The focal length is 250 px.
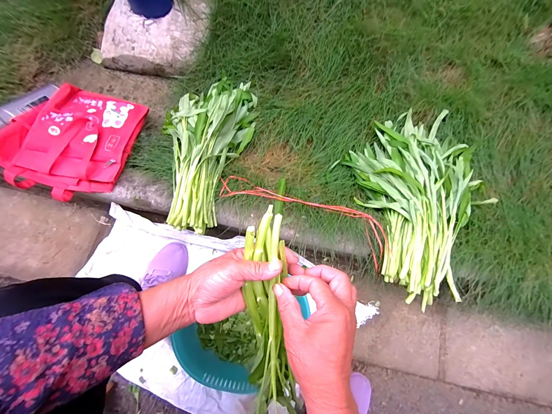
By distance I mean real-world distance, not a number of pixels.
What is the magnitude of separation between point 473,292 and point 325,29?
84.3 cm

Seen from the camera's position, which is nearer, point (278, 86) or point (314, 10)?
point (278, 86)

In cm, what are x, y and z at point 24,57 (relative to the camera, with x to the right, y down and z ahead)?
(-73.9, -43.9, 74.7)

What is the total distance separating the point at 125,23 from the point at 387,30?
0.787 metres

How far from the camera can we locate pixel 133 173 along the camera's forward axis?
2.114 feet

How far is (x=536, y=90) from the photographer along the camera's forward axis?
2.475 feet

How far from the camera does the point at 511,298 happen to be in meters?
0.582

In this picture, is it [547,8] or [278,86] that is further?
[547,8]

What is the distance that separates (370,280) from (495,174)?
46.5 cm

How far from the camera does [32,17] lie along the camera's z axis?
75.1 centimetres

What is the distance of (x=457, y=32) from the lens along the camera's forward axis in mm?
836

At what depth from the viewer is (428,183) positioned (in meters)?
0.591

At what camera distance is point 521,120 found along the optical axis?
75.6 centimetres

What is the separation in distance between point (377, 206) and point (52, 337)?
1.949 feet

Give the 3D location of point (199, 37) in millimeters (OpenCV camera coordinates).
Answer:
(-219, -487, 731)

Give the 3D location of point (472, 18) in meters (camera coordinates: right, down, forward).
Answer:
(0.655, -0.626, 0.846)

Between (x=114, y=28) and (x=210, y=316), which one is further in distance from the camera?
(x=114, y=28)

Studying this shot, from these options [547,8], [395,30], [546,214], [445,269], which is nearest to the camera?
[445,269]

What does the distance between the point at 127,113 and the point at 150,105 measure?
0.126 metres

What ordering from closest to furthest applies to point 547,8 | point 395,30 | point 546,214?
point 546,214
point 395,30
point 547,8

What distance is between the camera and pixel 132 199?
25.24 inches

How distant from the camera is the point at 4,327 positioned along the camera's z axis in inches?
8.52

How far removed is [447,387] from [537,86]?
0.895 m
